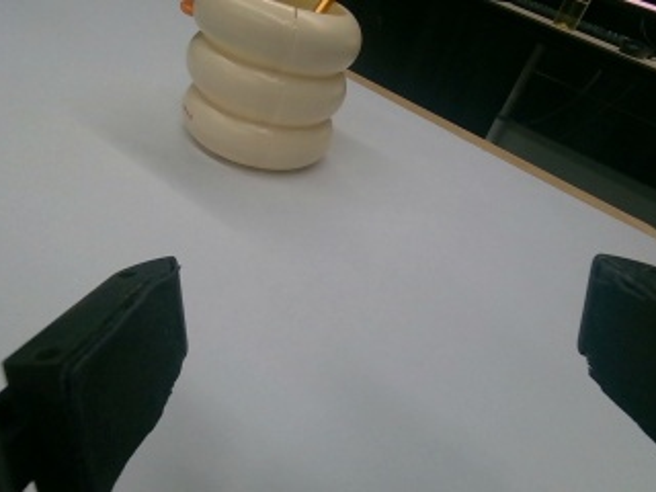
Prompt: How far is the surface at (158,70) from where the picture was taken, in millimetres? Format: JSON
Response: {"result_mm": 377}

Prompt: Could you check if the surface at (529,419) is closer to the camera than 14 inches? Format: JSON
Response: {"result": true}

